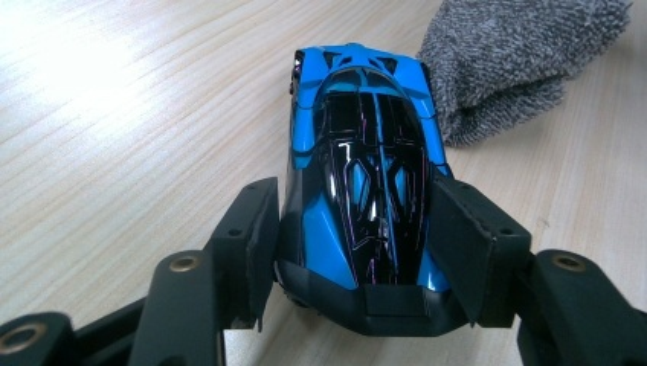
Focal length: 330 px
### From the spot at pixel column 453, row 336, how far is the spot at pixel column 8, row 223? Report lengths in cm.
Best guess: 17.3cm.

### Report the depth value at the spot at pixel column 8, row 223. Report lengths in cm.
That's 12.6cm.

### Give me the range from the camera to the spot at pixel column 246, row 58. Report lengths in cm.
Roughly 19.5cm from the viewpoint.

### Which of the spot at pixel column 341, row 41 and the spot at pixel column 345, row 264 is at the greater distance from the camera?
I think the spot at pixel column 341, row 41.

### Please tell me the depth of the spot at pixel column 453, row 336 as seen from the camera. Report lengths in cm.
11.8cm.

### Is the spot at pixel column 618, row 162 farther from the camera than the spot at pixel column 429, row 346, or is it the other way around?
It's the spot at pixel column 618, row 162.

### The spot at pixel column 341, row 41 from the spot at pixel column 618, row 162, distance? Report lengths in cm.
17.3cm or so.

